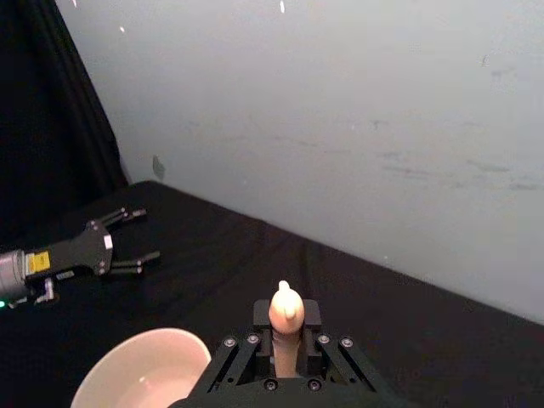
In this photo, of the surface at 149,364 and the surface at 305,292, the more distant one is the surface at 305,292.
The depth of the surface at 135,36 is 666 mm.
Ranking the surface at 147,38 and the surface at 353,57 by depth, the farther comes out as the surface at 147,38.
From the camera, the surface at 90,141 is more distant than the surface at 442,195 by 527 mm.
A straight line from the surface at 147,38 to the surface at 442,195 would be 595 mm long.
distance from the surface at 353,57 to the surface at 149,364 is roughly 420 mm
